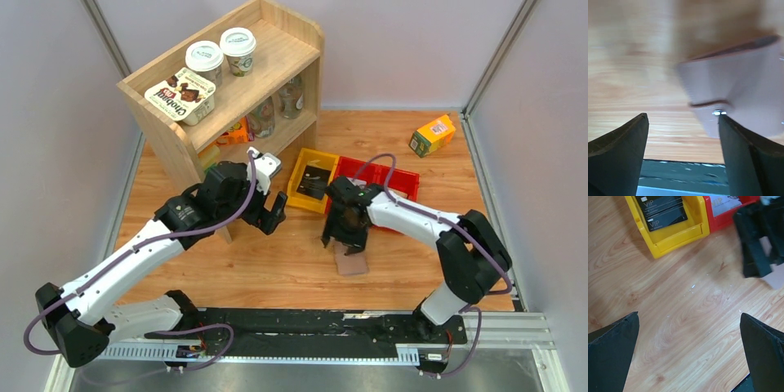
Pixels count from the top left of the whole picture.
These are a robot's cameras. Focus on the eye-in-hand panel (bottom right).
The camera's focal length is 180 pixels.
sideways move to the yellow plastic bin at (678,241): left: 2.2 cm
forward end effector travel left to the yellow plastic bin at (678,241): 20.6 cm
